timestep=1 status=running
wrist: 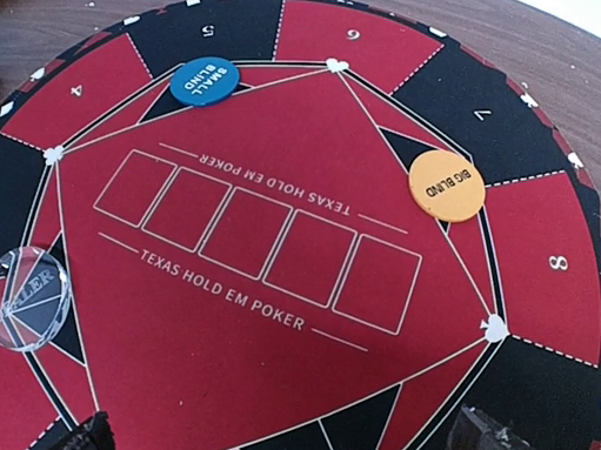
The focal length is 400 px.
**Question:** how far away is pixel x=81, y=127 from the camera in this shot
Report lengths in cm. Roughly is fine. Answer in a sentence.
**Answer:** I'd estimate 24 centimeters.

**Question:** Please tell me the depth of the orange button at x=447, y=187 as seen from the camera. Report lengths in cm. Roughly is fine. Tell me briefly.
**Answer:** About 22 centimeters.

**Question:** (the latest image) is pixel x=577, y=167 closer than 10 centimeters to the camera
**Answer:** No

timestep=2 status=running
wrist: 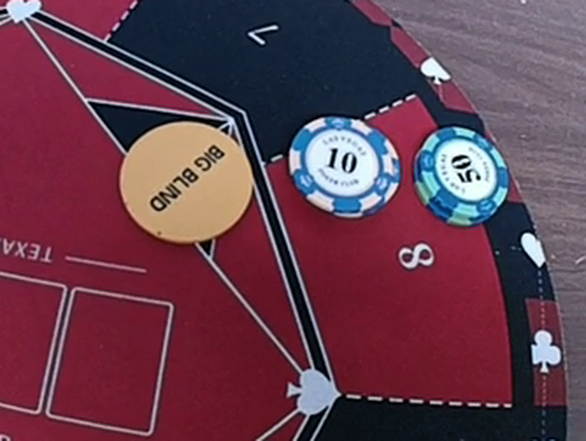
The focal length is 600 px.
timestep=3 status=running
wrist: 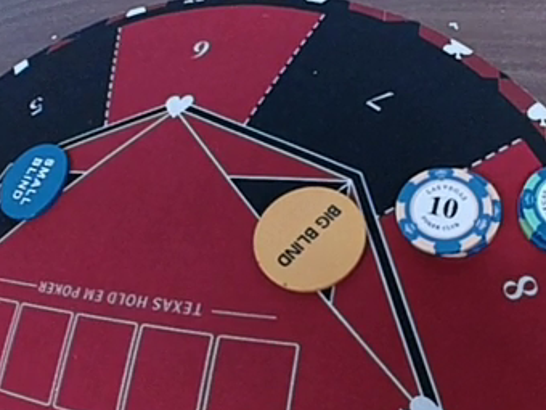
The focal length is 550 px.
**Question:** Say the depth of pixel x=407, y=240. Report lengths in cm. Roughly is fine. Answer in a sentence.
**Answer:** I'd estimate 22 centimeters.

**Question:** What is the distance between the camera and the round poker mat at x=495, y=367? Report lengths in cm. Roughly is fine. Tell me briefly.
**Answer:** About 19 centimeters from the camera.

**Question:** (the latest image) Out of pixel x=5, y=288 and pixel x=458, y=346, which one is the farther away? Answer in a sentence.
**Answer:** Pixel x=5, y=288 lies farther out.

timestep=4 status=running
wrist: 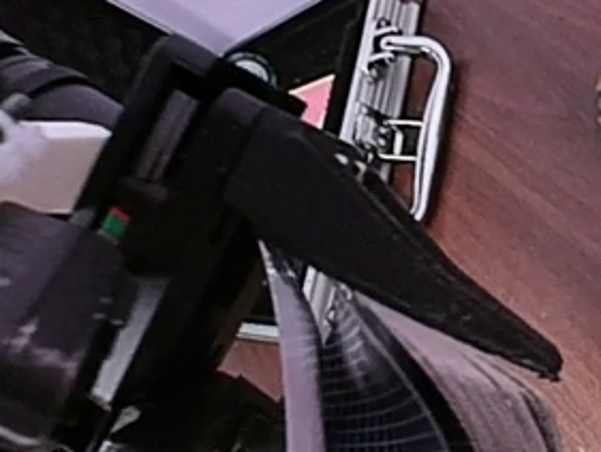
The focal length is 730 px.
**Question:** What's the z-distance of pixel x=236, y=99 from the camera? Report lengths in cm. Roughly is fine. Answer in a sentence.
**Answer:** Its depth is about 13 centimeters.

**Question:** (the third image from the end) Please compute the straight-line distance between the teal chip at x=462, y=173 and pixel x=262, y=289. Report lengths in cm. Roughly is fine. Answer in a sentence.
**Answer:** I'd say 9 centimeters.

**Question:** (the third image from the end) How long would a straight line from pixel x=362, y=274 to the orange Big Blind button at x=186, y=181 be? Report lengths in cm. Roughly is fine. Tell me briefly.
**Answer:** Estimated: 7 centimeters.

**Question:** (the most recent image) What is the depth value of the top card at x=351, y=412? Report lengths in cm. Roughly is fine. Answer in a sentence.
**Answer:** It's about 12 centimeters away.

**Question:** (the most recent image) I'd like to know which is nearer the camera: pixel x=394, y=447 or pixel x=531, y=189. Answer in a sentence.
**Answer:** Pixel x=394, y=447 is closest.

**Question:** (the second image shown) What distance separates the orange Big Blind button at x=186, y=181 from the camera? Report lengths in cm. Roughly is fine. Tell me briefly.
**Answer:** Roughly 21 centimeters from the viewpoint.

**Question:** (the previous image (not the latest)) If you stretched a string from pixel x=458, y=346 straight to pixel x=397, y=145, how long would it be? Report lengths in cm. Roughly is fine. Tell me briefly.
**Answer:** About 10 centimeters apart.

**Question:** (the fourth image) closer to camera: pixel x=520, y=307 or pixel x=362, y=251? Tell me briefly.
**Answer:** Pixel x=362, y=251, by the look of it.

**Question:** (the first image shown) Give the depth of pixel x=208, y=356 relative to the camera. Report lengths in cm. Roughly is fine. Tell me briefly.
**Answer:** Roughly 18 centimeters from the viewpoint.

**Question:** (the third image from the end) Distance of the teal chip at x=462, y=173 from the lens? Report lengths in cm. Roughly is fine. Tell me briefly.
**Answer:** About 23 centimeters from the camera.

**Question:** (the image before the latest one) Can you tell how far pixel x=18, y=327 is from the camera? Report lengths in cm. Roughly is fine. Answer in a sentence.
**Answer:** Pixel x=18, y=327 sits about 25 centimeters away.

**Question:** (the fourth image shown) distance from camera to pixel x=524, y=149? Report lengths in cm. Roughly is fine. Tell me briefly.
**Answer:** Maybe 29 centimeters.

